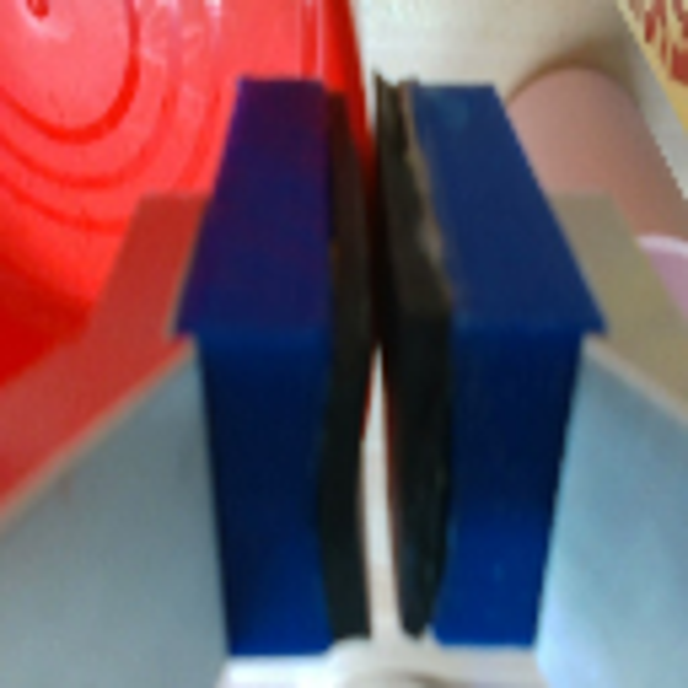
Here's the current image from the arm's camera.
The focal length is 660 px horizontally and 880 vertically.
| the surface at (405,72) z-depth | 0.286m. |
| farther from camera (the surface at (395,45) vs the surface at (610,185)) | The surface at (395,45). |
| the surface at (545,51) range from camera | 0.280m. |
| range to the surface at (481,61) | 0.283m. |
